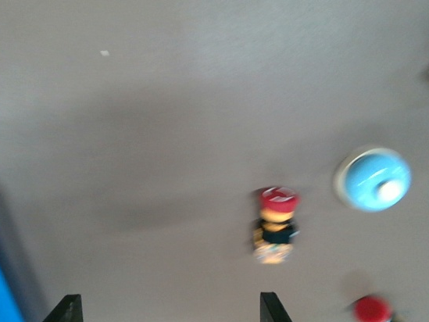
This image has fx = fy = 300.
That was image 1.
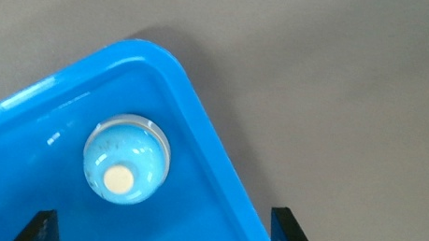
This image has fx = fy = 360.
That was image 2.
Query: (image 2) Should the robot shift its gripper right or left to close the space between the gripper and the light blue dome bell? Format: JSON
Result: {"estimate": "left"}
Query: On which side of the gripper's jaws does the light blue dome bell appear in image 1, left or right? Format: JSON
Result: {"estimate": "right"}
